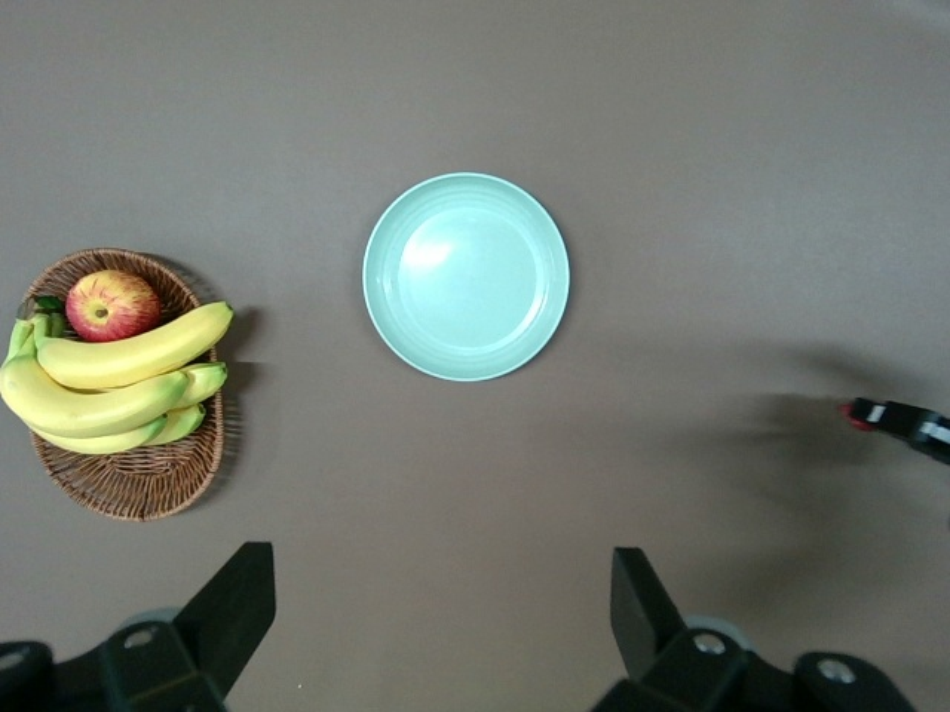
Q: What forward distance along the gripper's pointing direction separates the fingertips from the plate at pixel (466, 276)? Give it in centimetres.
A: 41 centimetres
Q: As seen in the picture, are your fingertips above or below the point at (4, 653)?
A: Above
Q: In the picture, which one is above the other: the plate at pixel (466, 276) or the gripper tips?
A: The plate at pixel (466, 276)
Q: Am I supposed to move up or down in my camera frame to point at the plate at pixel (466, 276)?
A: Up
